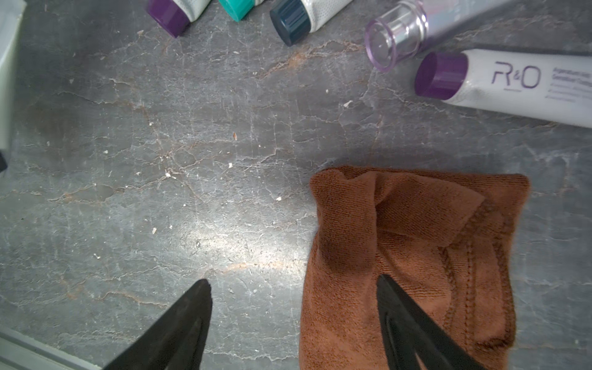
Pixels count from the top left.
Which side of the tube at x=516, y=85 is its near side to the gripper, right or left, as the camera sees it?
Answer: left
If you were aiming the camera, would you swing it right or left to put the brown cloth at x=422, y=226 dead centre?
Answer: right
